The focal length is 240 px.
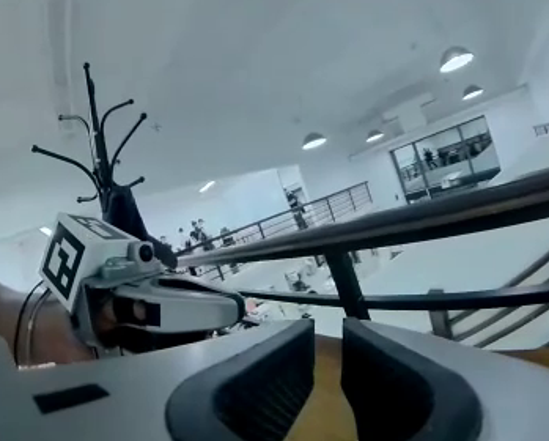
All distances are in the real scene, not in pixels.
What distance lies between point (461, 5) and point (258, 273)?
6.468 meters

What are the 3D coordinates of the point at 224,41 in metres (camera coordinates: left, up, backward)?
(0.797, 2.442, -2.857)

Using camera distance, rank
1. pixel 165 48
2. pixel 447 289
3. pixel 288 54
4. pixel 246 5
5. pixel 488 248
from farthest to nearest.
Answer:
pixel 288 54 > pixel 165 48 > pixel 246 5 > pixel 447 289 > pixel 488 248

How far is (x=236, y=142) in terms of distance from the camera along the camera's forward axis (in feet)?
16.812

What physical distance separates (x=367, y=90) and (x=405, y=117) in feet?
4.362

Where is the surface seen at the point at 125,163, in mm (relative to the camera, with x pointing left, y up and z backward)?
(2833, 1019, -4210)

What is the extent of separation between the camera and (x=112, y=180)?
70.4 centimetres

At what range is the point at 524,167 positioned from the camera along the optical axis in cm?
107.2

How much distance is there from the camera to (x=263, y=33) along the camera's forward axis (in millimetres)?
2845

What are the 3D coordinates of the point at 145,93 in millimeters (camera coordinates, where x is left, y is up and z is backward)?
(2138, 1959, -3431)

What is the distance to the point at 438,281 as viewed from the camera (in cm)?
183.5

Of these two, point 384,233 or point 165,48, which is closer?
point 384,233

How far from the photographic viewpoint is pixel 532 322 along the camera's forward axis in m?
1.122

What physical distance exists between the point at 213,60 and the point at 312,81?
199.5 cm

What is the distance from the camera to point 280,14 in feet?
8.353

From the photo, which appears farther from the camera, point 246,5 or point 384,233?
point 246,5

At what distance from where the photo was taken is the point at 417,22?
273.2 centimetres

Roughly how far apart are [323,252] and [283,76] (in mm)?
4239

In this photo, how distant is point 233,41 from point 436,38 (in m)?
3.716

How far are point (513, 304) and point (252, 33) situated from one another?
12.507 feet

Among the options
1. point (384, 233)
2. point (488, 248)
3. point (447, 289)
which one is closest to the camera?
point (384, 233)

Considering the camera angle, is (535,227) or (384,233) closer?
(384,233)

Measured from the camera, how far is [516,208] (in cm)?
26.6
